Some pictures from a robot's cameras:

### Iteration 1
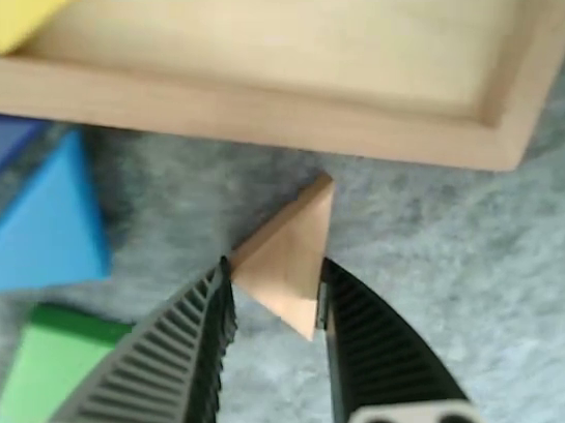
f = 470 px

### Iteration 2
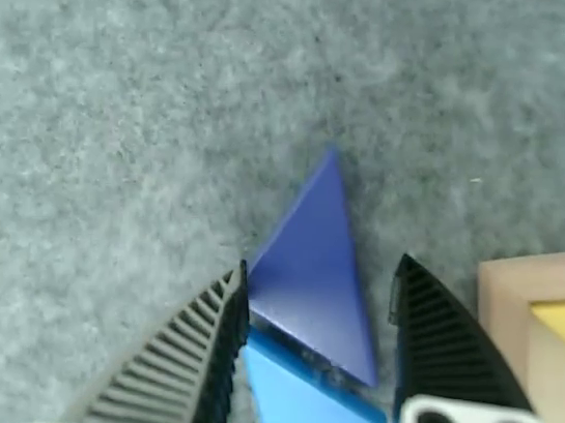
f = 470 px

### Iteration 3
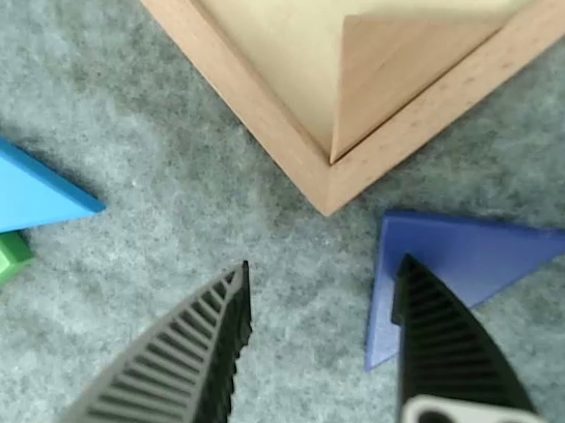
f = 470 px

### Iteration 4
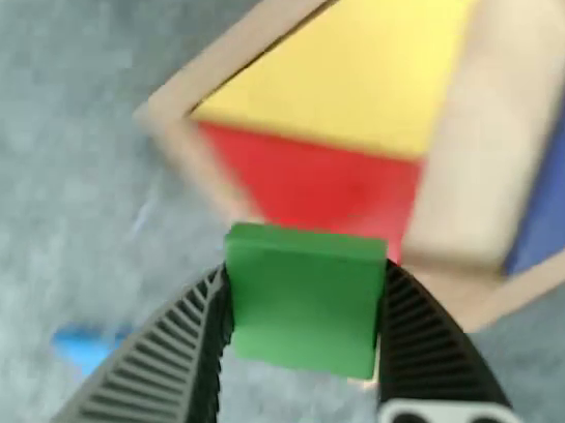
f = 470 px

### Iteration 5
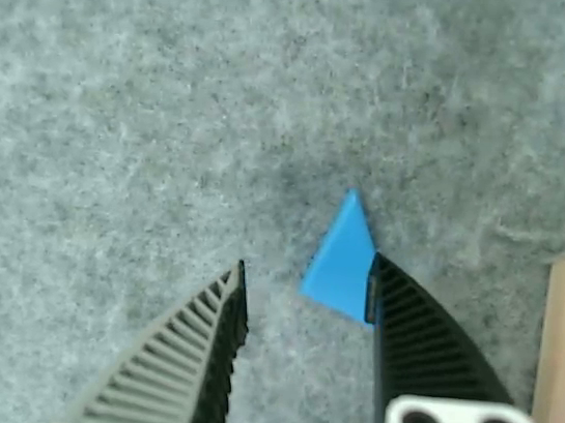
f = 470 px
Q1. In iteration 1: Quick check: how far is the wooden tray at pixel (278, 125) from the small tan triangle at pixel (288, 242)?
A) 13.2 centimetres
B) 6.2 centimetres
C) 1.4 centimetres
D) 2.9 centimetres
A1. D) 2.9 centimetres

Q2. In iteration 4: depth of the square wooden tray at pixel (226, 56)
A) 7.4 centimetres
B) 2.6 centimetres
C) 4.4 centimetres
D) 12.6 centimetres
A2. D) 12.6 centimetres

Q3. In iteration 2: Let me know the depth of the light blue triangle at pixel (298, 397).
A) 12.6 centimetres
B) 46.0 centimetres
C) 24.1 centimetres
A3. A) 12.6 centimetres

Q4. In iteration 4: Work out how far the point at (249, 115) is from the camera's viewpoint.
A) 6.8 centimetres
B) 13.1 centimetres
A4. B) 13.1 centimetres

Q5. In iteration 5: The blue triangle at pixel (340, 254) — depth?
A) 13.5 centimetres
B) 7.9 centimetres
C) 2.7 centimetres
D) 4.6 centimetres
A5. A) 13.5 centimetres

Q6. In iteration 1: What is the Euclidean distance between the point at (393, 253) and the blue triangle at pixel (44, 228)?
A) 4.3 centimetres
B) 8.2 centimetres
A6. B) 8.2 centimetres

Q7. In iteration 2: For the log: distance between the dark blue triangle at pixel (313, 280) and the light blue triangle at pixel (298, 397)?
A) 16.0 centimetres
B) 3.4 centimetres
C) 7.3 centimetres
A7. B) 3.4 centimetres

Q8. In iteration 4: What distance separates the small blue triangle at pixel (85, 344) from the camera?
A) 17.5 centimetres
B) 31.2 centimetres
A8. A) 17.5 centimetres

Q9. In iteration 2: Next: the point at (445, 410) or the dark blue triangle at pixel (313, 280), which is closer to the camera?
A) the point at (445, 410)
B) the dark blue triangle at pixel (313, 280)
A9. A) the point at (445, 410)

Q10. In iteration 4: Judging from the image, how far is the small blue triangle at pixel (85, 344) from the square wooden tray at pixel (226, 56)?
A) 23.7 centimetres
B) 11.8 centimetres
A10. B) 11.8 centimetres

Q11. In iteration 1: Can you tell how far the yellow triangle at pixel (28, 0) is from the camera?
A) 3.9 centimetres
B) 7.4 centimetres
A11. B) 7.4 centimetres

